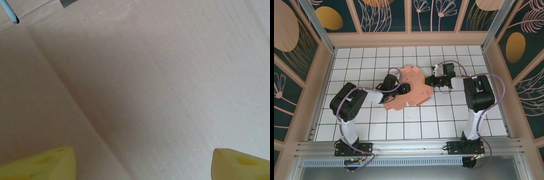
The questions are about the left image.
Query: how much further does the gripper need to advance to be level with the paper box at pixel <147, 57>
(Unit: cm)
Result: around 4.0 cm
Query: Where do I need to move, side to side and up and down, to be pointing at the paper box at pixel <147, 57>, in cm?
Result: 0.2 cm right and 2.2 cm up
